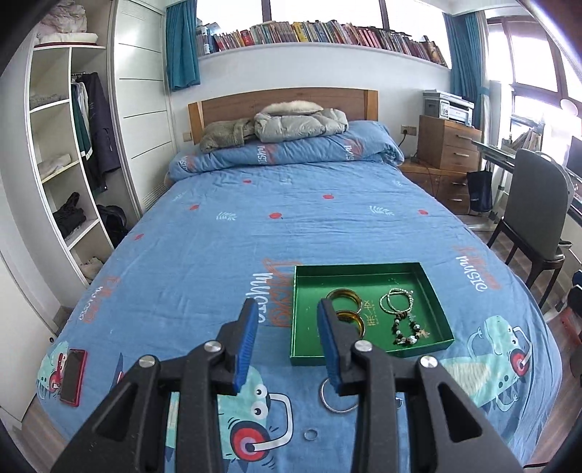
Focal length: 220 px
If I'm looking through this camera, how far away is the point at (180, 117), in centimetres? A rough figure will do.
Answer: 159 centimeters
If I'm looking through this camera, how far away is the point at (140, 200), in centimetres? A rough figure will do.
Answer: 129 centimeters
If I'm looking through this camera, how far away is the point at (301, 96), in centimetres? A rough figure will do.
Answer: 148 centimeters
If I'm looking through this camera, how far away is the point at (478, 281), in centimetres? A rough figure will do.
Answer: 42 centimeters
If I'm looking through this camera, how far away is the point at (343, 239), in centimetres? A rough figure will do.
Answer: 63 centimeters
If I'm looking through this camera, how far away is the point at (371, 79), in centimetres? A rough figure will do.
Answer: 140 centimeters
